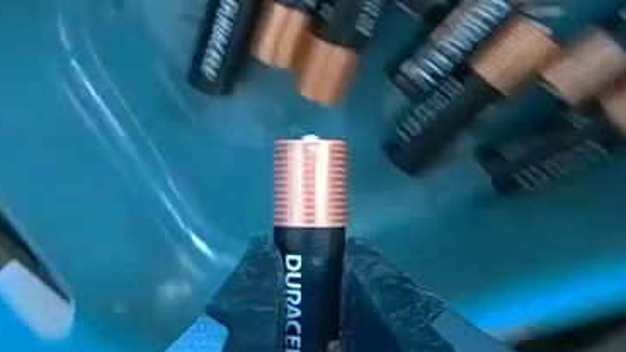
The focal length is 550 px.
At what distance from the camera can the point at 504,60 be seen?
139mm

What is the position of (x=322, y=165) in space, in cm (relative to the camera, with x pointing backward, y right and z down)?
(-10.3, 0.1, -0.2)

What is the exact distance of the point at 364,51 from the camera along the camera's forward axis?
157 mm

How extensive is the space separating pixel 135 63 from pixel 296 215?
95 millimetres

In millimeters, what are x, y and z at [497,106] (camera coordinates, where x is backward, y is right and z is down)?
(-156, 50, -19)

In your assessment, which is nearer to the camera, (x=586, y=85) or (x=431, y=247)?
(x=586, y=85)

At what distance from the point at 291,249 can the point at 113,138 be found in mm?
101

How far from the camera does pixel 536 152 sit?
15.4cm

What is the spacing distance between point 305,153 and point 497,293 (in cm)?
7.8

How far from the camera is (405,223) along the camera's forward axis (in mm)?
174

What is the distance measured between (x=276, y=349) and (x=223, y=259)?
0.13 metres

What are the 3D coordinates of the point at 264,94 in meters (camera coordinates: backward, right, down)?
(-0.166, -0.015, -0.025)

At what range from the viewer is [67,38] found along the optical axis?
0.16 m

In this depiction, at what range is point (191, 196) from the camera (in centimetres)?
18.4

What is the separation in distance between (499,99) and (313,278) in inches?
3.29

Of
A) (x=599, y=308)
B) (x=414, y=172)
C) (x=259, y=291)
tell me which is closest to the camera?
(x=259, y=291)

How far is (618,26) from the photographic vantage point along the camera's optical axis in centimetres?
14.3

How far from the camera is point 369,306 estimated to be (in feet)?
0.25

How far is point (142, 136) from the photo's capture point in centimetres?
17.6

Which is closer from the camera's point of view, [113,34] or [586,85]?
[586,85]

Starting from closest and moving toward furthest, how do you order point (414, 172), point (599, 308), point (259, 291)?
point (259, 291) < point (599, 308) < point (414, 172)

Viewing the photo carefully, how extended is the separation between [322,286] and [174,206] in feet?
0.34

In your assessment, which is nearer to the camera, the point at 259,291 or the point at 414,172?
the point at 259,291
